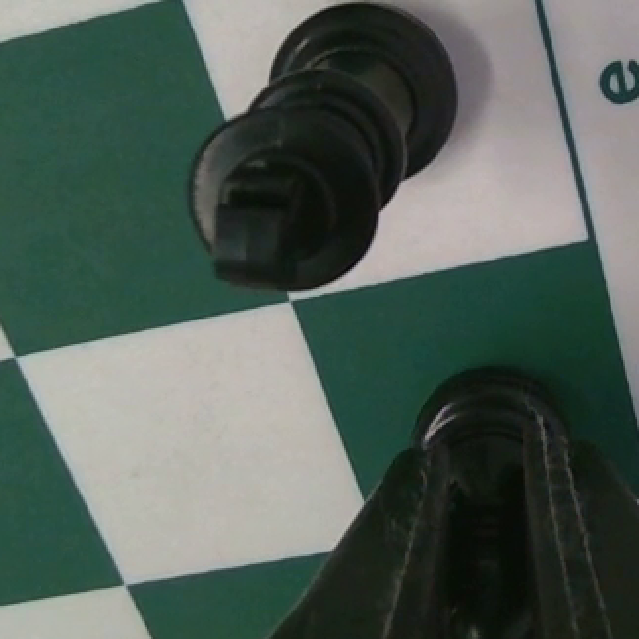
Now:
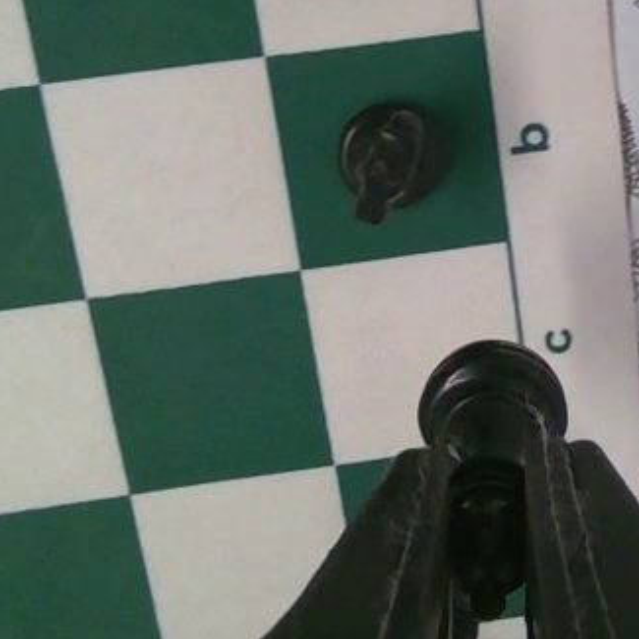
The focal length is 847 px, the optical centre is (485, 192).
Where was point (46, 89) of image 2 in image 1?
out of view
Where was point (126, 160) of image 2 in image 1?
out of view
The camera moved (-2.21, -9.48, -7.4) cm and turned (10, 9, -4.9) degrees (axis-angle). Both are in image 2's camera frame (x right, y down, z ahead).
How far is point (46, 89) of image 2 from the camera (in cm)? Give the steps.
In image 1: out of view, so can't triangulate
Depth: about 13.9 cm
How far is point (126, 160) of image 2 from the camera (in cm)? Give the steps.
In image 1: out of view, so can't triangulate
Depth: about 14.2 cm
